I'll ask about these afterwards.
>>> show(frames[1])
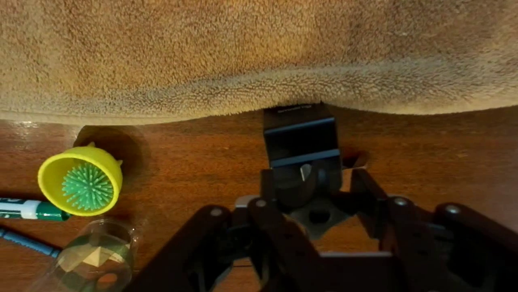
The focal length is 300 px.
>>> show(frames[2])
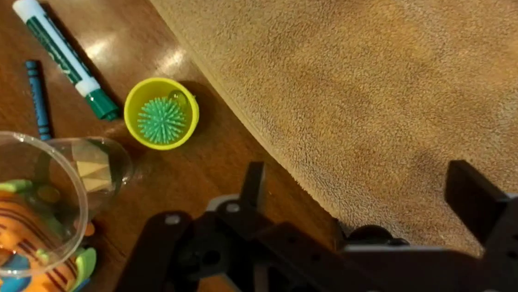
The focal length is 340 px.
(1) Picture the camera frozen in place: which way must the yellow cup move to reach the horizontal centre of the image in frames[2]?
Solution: Right.
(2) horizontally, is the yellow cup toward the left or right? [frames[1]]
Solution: Left.
